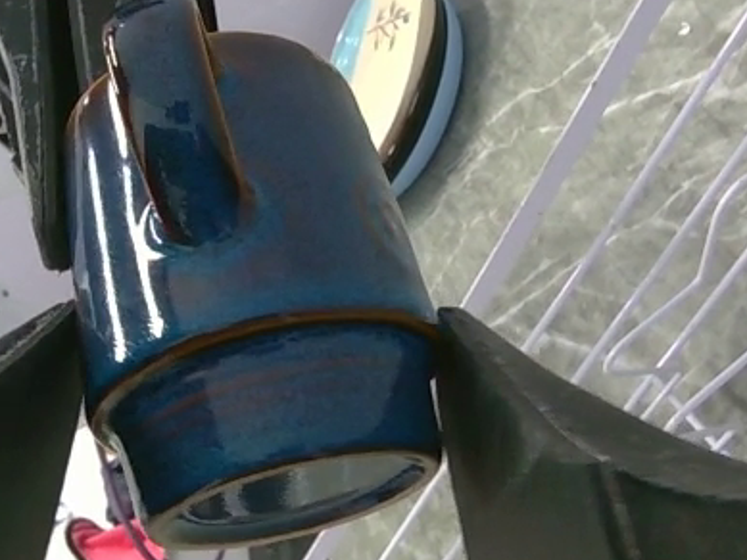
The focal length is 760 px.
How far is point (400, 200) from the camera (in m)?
0.616
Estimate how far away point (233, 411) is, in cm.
10.8
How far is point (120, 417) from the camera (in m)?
0.119
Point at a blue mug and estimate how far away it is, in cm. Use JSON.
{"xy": [256, 307], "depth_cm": 10.9}
